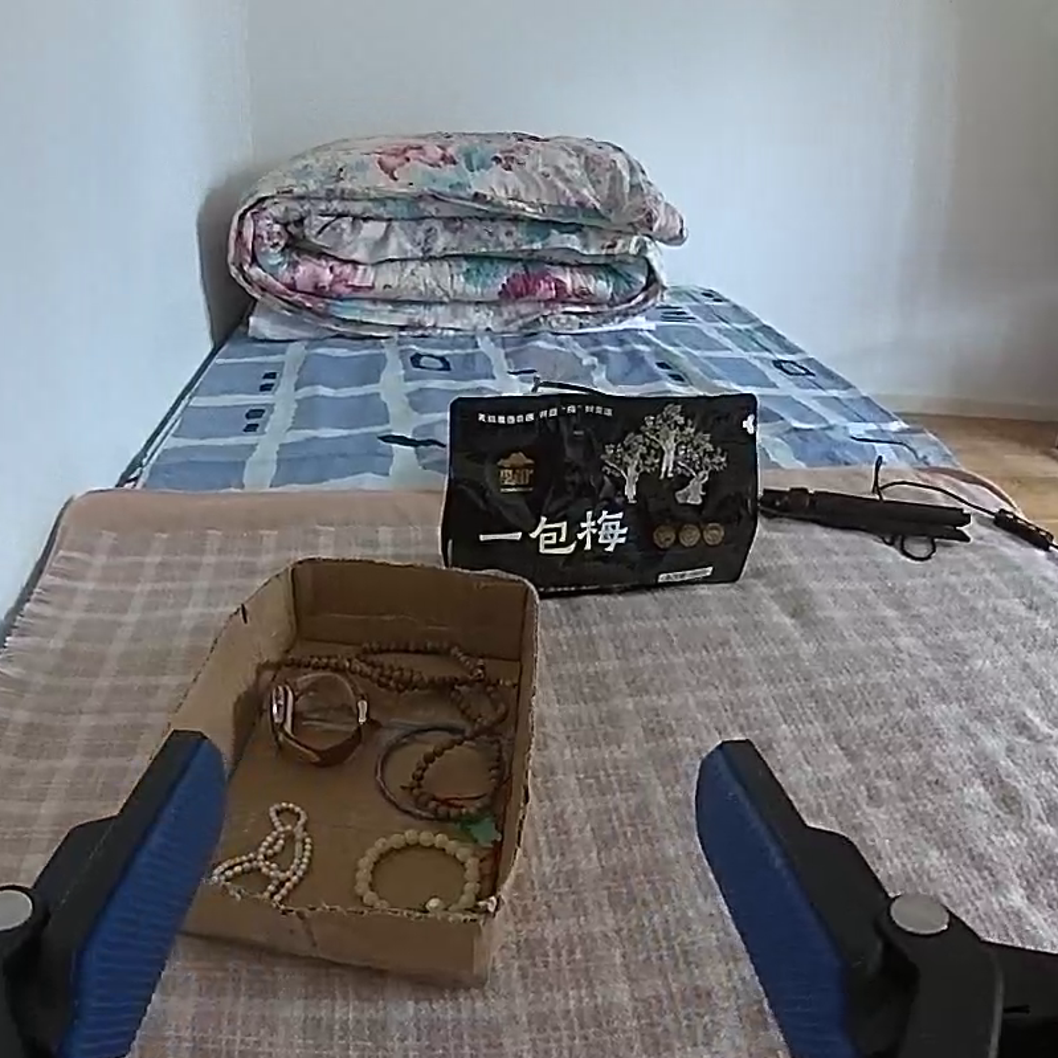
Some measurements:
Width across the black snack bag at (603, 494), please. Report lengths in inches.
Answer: 5.7 in
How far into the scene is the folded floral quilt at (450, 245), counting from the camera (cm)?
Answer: 124.7 cm
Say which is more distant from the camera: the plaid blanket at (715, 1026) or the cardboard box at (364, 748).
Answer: the cardboard box
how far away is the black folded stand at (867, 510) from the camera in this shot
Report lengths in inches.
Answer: 27.0 in
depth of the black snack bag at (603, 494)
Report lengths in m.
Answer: 0.579 m
